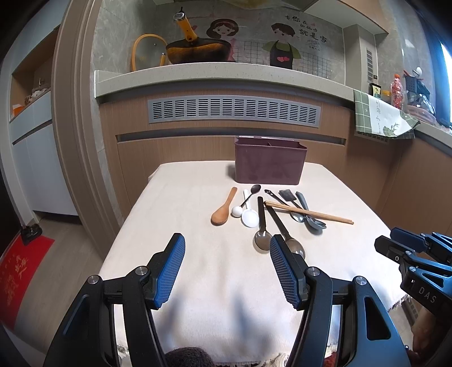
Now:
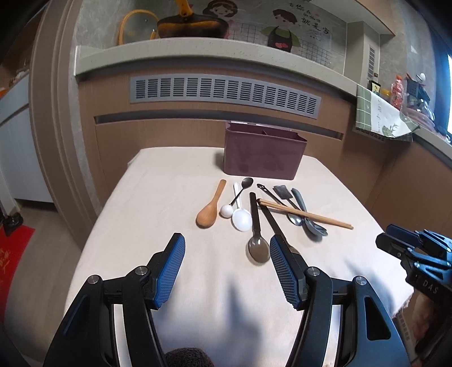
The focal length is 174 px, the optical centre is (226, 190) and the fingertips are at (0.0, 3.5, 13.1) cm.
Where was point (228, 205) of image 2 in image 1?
[238, 207]
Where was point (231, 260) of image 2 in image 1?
[240, 251]
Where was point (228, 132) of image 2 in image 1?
[237, 145]
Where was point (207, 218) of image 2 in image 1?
[220, 218]
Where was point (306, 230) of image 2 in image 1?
[308, 226]
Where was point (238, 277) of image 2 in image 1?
[246, 268]
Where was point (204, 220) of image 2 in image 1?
[217, 219]
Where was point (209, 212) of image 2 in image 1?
[222, 213]
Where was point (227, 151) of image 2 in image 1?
[237, 163]
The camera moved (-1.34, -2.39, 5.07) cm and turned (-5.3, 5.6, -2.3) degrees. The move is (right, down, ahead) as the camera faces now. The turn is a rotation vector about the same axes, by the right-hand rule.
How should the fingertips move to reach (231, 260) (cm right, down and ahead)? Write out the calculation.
Match in image 1: (240, 251)
Lens distortion: too large to triangulate
Depth by eye ≈ 21.7 cm
Right of the camera ≈ 0.7 cm
Down from the camera ≈ 9.2 cm
From the fingertips = (right, down, depth) − fingertips = (0.7, 9.2, 21.7) − (0.0, 3.5, 13.1) = (0.7, 5.7, 8.6) cm
Would closing now pinch that exact spot? no
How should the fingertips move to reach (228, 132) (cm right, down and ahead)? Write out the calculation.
Match in image 1: (237, 145)
Lens distortion: small
Corrected for the turn = (237, 145) rotated by (5.3, -5.6, 2.3) degrees = (222, 128)
Parallax in x = 222 − 228 = -6 px, too small to triangulate
Depth by eye ≈ 34.2 cm
Right of the camera ≈ 0.5 cm
Down from the camera ≈ -12.0 cm
From the fingertips = (right, down, depth) − fingertips = (0.5, -12.0, 34.2) − (0.0, 3.5, 13.1) = (0.5, -15.5, 21.1) cm
Would closing now pinch that exact spot? no
